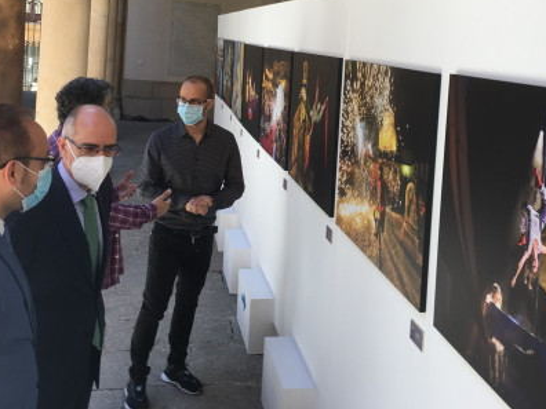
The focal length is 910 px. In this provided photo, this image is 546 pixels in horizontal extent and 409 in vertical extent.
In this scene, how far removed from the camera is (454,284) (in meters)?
3.07

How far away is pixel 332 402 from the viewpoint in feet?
16.6

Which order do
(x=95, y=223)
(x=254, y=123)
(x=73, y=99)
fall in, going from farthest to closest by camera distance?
(x=254, y=123), (x=73, y=99), (x=95, y=223)

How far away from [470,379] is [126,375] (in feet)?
13.6

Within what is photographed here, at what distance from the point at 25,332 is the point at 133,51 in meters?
26.4

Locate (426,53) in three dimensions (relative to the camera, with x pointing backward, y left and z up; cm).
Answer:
(-351, -60, 59)

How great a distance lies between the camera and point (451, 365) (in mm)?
3124

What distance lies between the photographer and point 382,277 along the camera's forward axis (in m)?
4.12

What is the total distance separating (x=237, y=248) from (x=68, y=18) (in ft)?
13.0

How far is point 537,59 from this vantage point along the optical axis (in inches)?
98.3

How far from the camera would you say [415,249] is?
352cm

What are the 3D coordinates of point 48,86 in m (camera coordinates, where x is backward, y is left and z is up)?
(-10.57, 2.56, 1.36)

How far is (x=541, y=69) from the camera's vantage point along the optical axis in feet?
8.10

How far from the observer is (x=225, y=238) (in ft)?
31.0

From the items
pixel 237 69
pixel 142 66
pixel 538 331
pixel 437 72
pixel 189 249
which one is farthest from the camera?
pixel 142 66

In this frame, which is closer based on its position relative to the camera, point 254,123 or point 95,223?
point 95,223

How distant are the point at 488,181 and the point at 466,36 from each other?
23.7 inches

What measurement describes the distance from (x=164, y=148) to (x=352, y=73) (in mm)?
1746

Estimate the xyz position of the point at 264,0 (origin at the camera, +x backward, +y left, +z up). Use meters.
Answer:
(-28.25, 0.27, 6.33)

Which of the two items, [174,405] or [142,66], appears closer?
[174,405]

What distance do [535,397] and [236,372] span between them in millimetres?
4593

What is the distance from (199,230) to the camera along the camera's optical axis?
5.94m

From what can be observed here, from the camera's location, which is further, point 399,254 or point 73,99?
point 73,99
